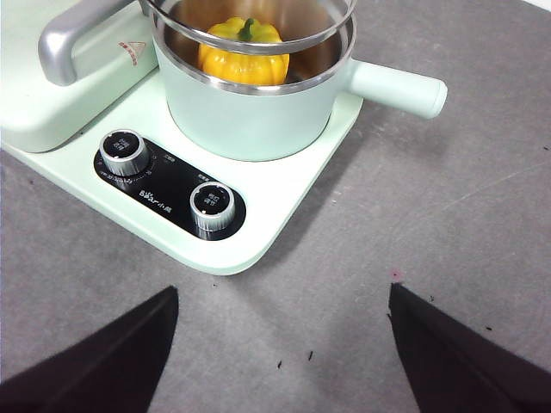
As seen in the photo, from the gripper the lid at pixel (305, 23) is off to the right.
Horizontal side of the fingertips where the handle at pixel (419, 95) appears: right
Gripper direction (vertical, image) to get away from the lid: down.
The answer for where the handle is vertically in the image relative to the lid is down.
